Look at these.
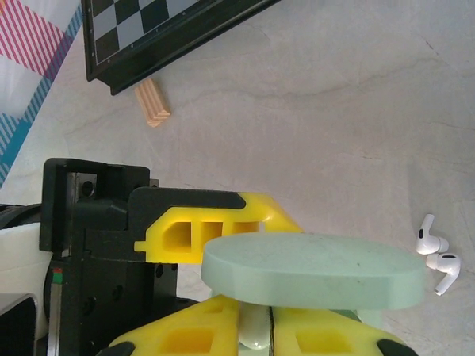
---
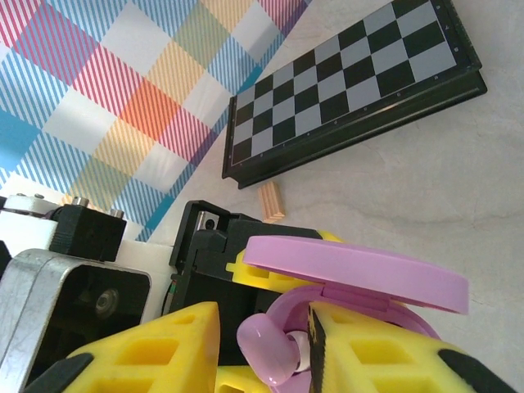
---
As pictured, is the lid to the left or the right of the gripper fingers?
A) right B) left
A
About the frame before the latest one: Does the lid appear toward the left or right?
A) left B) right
B
